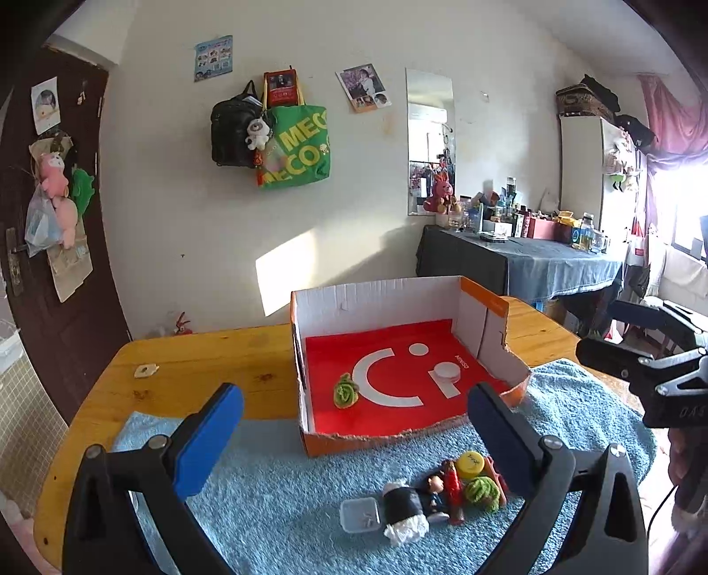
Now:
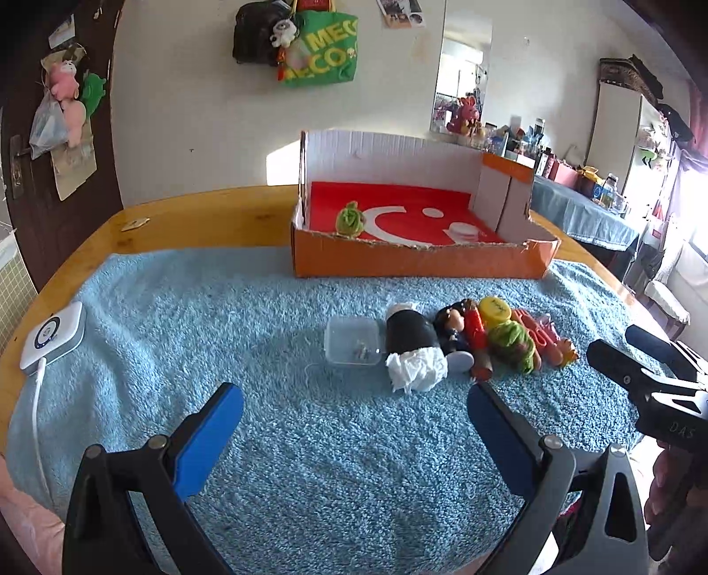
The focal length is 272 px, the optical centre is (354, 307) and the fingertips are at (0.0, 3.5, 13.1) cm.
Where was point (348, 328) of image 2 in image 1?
[356, 504]
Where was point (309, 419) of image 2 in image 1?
[338, 568]
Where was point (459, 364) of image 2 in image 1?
[438, 519]
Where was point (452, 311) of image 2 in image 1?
[433, 478]
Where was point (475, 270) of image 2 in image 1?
[455, 425]
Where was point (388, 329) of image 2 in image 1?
[385, 502]
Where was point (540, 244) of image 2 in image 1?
[511, 391]
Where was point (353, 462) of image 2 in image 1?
out of view
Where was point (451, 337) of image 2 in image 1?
[432, 501]
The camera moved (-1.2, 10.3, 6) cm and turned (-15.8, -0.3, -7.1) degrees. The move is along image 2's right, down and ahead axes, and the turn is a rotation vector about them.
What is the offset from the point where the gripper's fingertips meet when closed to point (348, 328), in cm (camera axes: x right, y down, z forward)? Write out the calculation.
Match in image 1: (356, 504)
Lens distortion: too large to triangulate
Depth by eye: about 18.9 cm
Right of the camera = (x - centre x) * depth / focal length = (348 - 354) * 18.9 / 272 = -0.4 cm
Down from the camera = (y - centre y) * depth / focal length = (328 - 307) * 18.9 / 272 = 1.5 cm
From the fingertips = (right, down, depth) - fingertips = (-0.4, 1.5, 18.9) - (0.0, 3.5, 13.1) = (-0.4, -2.0, 5.8) cm
Between the fingers? no
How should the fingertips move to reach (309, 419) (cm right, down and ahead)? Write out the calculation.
Match in image 1: (338, 568)
Lens distortion: too large to triangulate
Depth by eye: about 13.6 cm
Right of the camera: about -2.4 cm
Down from the camera: about 6.1 cm
From the fingertips = (right, down, depth) - fingertips = (-2.4, 6.1, 13.6) - (0.0, 3.5, 13.1) = (-2.4, 2.6, 0.5) cm
Between the fingers? no
